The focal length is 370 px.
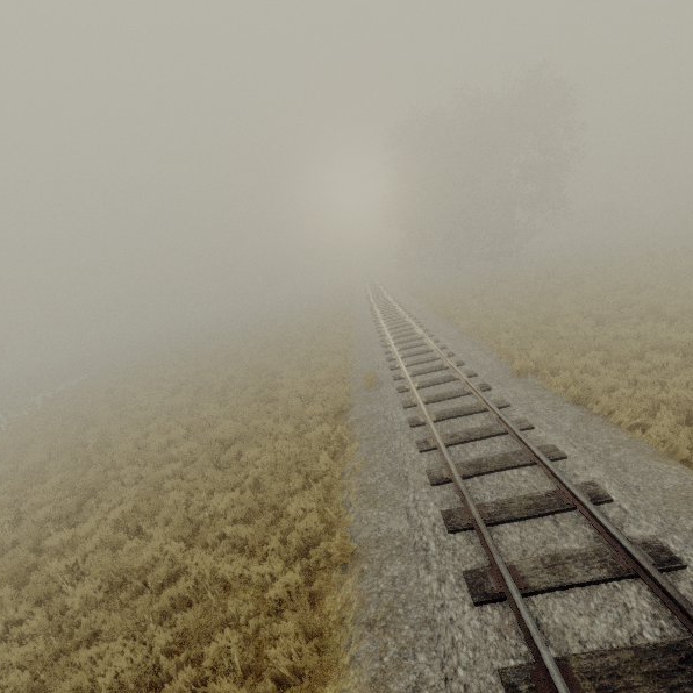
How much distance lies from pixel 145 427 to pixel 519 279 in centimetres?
2557

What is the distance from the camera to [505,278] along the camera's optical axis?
2915cm

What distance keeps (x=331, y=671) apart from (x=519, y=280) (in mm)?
27572

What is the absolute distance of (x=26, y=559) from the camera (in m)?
8.09

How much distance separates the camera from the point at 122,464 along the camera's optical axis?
1261 centimetres

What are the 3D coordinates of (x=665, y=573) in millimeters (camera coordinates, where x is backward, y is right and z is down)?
(-4457, 3739, 2663)

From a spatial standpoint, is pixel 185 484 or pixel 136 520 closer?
pixel 136 520

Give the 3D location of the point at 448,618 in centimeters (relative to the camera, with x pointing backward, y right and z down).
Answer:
(-461, 124, 331)

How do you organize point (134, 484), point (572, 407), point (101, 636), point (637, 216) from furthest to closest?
point (637, 216) > point (134, 484) > point (572, 407) > point (101, 636)

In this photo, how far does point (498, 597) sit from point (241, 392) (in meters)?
15.0

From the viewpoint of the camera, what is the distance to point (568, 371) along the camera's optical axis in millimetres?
10273

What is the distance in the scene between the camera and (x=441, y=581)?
16.7 feet

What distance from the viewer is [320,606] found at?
19.0 ft

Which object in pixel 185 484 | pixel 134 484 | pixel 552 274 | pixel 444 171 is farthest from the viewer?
pixel 444 171

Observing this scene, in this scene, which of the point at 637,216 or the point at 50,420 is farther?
the point at 637,216

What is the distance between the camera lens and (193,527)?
28.0 ft

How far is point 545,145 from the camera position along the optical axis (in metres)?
33.4

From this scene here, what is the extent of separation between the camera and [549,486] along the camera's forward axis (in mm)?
6279

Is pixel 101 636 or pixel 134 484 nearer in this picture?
pixel 101 636
